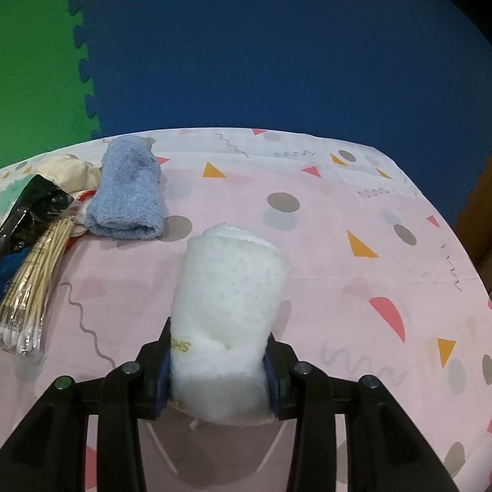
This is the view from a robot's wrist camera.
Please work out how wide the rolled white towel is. 1.7 in.
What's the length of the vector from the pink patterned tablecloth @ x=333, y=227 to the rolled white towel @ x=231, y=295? 5.6 in.
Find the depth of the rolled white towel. 3.5 in.
